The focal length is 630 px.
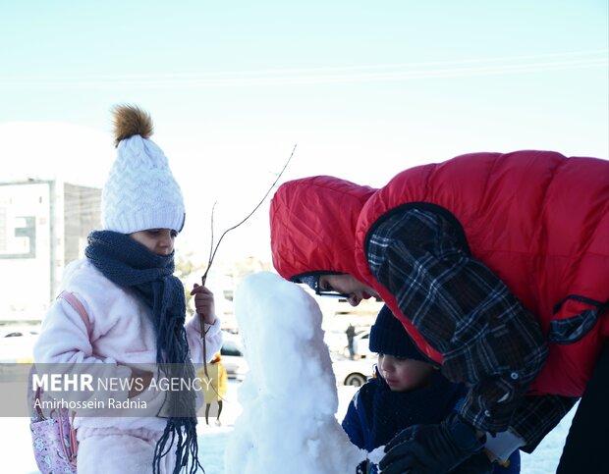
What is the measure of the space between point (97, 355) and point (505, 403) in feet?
5.52

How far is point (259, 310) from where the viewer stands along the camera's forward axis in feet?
4.98

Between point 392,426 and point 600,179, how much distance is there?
3.63 feet

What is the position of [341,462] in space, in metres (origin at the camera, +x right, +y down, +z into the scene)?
(0.09, 0.53, 1.48)

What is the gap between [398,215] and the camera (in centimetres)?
137

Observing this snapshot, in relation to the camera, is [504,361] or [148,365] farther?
[148,365]

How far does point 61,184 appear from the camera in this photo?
66.7ft

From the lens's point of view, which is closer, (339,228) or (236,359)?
(339,228)

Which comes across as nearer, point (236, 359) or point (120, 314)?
point (120, 314)

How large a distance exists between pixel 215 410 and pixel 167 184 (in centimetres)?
614

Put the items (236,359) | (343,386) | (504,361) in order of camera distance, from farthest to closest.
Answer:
1. (236,359)
2. (343,386)
3. (504,361)

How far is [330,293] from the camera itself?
1.72m

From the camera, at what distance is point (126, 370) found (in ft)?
7.86

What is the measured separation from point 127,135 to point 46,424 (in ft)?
4.11

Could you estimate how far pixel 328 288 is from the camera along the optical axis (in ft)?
5.63

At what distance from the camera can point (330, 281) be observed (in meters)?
1.68

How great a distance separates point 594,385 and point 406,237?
0.48 meters

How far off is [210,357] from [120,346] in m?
0.47

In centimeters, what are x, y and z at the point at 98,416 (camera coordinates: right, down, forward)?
(-78, 68, 237)

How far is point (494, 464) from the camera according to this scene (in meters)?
1.79

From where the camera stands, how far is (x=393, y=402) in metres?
2.11

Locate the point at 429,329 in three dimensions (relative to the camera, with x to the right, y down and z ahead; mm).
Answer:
(265, 195, 1330)

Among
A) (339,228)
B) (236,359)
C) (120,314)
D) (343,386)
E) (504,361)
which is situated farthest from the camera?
(236,359)
